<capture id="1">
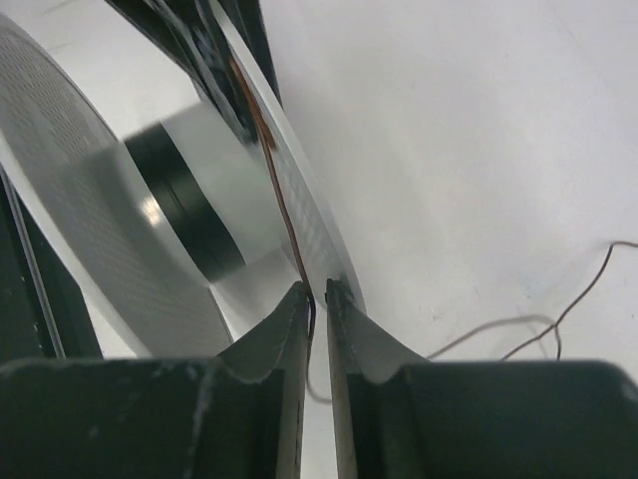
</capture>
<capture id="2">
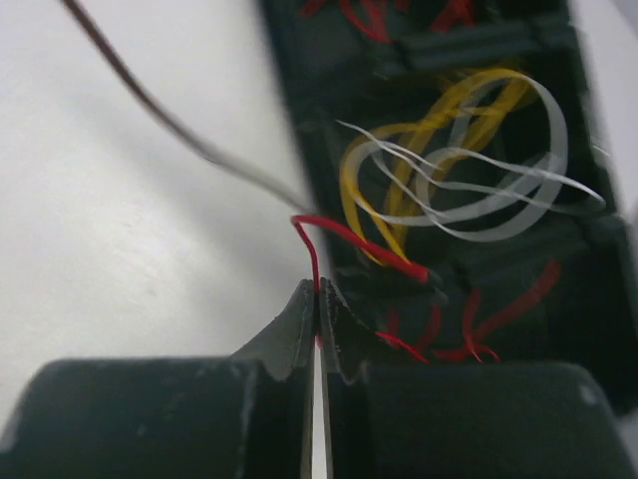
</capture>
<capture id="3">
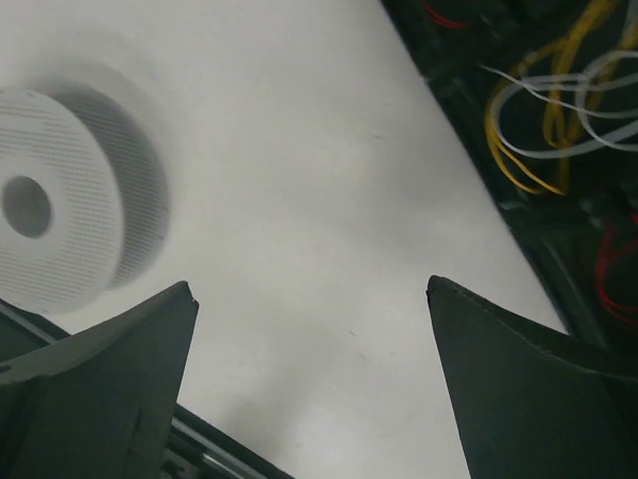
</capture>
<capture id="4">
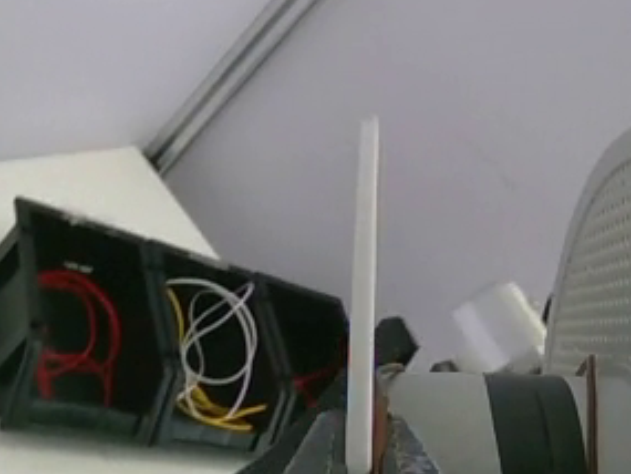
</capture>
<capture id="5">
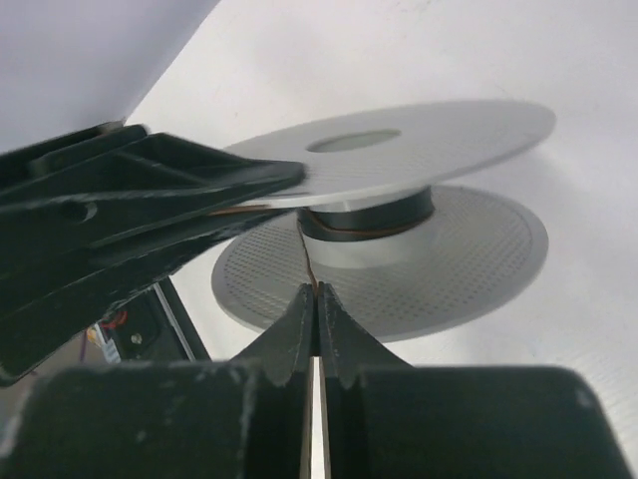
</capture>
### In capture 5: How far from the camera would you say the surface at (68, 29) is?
55.6 cm from the camera.

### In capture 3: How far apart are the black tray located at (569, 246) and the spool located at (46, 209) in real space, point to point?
43.1 cm

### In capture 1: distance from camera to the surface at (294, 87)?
The surface at (294, 87) sits about 31.8 cm away.

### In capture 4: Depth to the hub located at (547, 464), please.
Around 20.9 cm.

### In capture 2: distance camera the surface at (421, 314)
Estimated at 27.4 cm.

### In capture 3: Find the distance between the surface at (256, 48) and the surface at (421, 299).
25.0 cm or so.

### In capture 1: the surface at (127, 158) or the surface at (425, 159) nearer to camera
the surface at (127, 158)

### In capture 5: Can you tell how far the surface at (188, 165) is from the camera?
Approximately 16.0 cm.

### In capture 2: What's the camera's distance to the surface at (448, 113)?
It's about 25.7 cm away.

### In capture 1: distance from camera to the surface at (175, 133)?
I'd say 15.9 cm.

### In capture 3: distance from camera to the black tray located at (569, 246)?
Depth: 28.3 cm.

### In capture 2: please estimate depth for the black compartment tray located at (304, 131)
I'd estimate 23.3 cm.

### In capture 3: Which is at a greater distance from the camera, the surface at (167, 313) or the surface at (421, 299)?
Farther: the surface at (421, 299)

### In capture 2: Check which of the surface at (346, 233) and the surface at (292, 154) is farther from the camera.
The surface at (292, 154), it's more distant.

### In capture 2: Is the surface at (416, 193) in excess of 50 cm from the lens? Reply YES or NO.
NO

